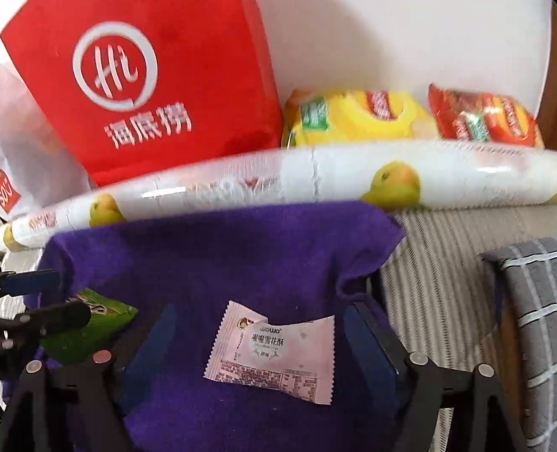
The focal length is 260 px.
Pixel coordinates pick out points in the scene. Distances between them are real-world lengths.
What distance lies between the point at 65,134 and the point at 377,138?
31.6 cm

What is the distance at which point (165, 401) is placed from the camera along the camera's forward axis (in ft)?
0.446

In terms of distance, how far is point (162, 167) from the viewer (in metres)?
0.235

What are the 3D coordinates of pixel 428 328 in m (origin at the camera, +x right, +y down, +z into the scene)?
(0.107, 0.070, 0.151)

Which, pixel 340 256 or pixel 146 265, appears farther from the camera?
pixel 146 265

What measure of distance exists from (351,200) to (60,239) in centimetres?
29.4

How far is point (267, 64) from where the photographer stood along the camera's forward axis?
213mm

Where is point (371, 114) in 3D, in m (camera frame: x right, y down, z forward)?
(0.092, -0.108, 0.225)

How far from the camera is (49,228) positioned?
0.211m

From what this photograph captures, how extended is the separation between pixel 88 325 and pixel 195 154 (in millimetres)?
174

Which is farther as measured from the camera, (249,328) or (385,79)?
(385,79)

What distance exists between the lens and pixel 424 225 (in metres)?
0.203

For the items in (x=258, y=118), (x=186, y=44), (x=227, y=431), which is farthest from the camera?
(x=258, y=118)

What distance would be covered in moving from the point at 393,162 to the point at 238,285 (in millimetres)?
143

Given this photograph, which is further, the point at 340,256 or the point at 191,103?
the point at 191,103

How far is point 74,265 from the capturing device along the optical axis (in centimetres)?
21.5

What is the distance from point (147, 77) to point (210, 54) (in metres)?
0.053

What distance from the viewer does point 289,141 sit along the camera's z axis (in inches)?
8.94

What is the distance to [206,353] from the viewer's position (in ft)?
0.512

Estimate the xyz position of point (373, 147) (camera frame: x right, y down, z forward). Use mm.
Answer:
(70, -58, 177)

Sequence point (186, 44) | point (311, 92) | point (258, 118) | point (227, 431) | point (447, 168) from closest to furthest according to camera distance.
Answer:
point (227, 431), point (186, 44), point (447, 168), point (258, 118), point (311, 92)

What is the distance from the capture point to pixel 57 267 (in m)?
0.203

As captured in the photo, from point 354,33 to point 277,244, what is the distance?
257 millimetres
